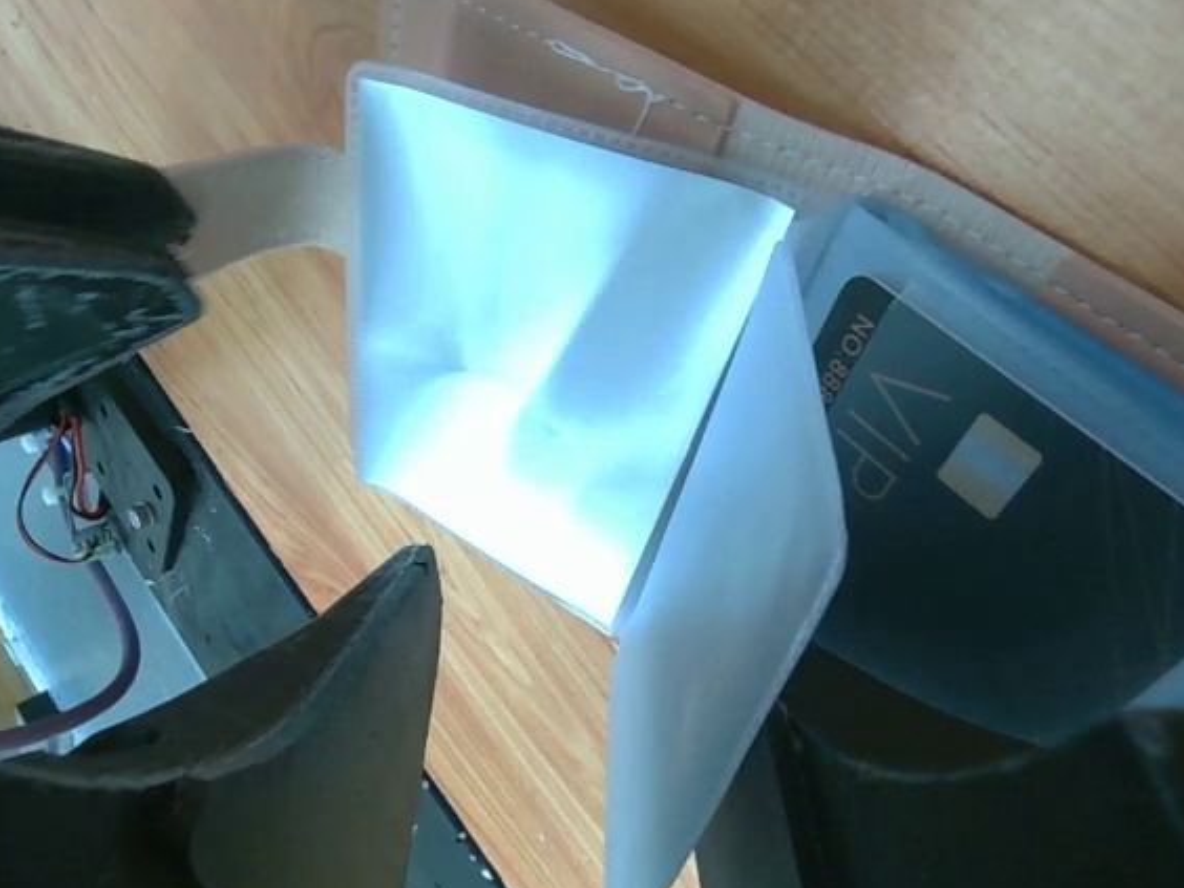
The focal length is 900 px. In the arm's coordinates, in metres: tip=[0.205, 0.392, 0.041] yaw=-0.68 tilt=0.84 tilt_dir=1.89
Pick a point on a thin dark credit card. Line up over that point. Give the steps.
Thin dark credit card: pixel (1042, 582)
Spot straight below the gripper: (594, 526)
Offset right in the picture ≈ 0.073 m
Offset up in the picture ≈ 0.023 m (as if seen from straight overhead; perspective puts the point's pixel below the landing spot)
Picture right, in the arm's axes = (cos(yaw), sin(yaw)) = (cos(-0.68), sin(-0.68)) = (0.778, -0.629)
Picture up, in the arm's axes = (-sin(yaw), cos(yaw)) = (0.629, 0.778)
Move = offset right * picture right + offset up * picture up = 0.073 * (0.778, -0.629) + 0.023 * (0.629, 0.778) = (0.071, -0.028) m
Target = tip + move = (0.205, 0.392) + (0.071, -0.028) = (0.276, 0.364) m
Distance to move = sqrt(0.071^2 + (-0.028)^2) = 0.076 m
Already lined up (within 0.02 m)? 0.076 >= 0.02, so no
